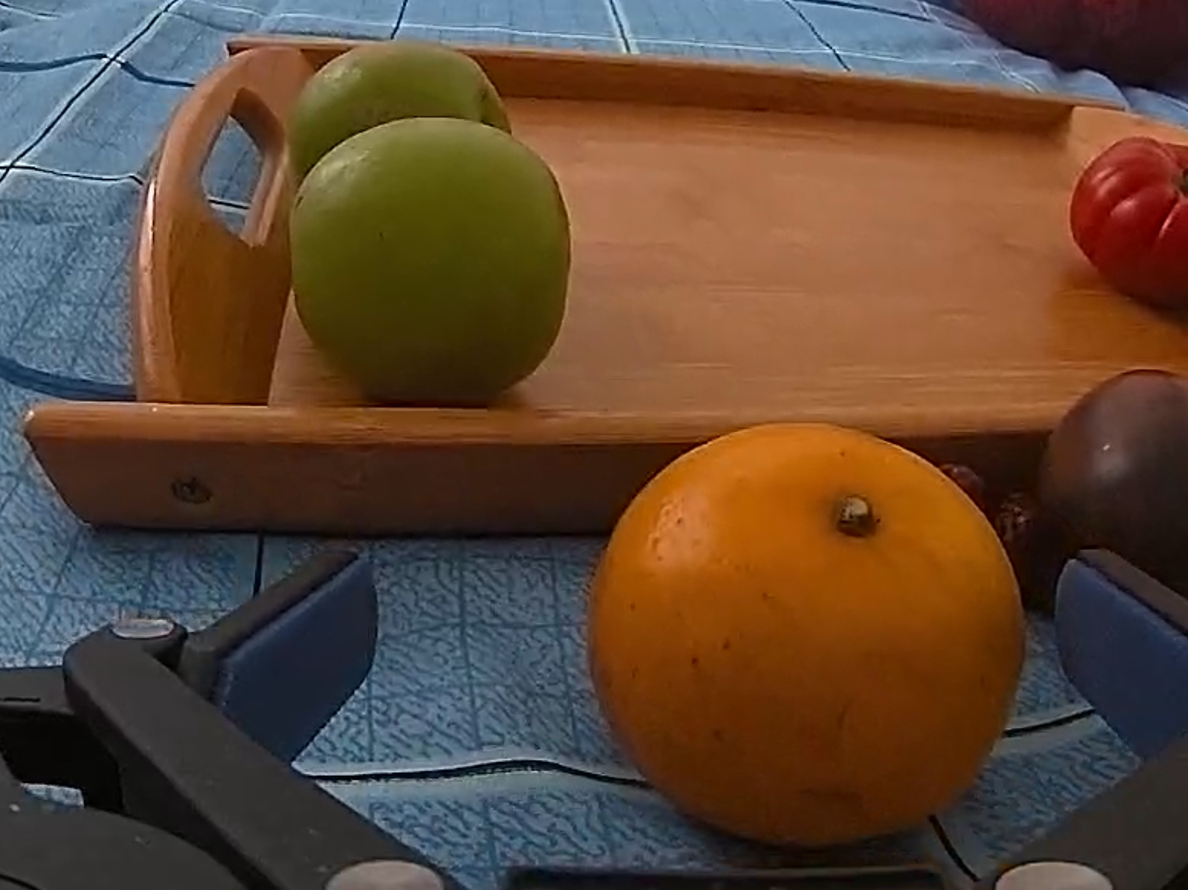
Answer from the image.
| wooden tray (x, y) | column 805, row 238 |
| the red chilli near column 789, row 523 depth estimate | not in this picture |
